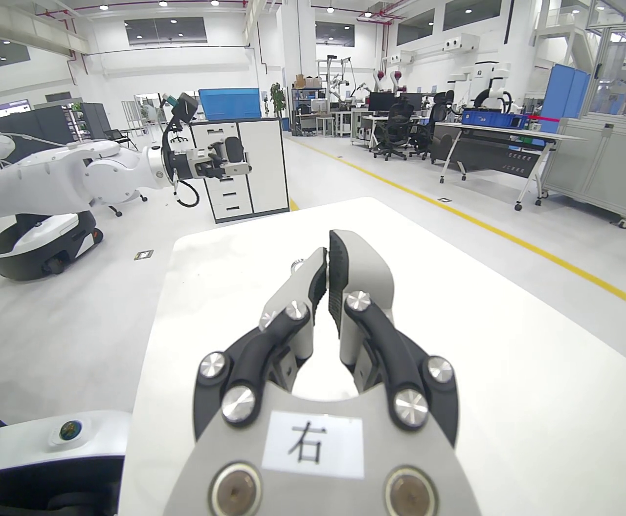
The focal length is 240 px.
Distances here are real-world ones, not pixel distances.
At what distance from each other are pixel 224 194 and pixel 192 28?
6.297 meters

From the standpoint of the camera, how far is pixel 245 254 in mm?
537

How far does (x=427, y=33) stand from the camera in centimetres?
550.4

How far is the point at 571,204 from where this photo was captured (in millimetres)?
2303

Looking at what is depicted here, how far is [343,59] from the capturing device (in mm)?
5885

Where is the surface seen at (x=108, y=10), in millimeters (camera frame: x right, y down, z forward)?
(-4720, -5306, 4513)

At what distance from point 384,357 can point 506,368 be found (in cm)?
30.7

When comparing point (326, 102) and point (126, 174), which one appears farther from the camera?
point (326, 102)

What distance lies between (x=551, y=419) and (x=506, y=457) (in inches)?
2.75

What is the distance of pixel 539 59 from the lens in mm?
4245

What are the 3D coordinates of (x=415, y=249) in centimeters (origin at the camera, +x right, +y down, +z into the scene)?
(21.2, 0.9, 49.9)

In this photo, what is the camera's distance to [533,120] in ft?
7.242

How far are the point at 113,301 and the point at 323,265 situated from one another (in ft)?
6.305

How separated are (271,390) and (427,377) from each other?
0.144ft

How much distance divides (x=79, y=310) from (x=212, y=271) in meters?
1.634

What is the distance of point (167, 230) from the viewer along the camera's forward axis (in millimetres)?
2240

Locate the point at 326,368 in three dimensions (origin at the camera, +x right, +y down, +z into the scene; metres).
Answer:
(0.013, 0.154, 0.288)

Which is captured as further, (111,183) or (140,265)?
(140,265)

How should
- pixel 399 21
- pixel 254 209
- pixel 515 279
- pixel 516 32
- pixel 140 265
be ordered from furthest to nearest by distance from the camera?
pixel 399 21
pixel 516 32
pixel 254 209
pixel 140 265
pixel 515 279

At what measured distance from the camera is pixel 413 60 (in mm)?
5985

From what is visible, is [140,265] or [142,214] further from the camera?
[142,214]

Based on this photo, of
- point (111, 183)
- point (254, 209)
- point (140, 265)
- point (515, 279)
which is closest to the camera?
point (111, 183)

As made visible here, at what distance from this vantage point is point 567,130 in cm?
210.3
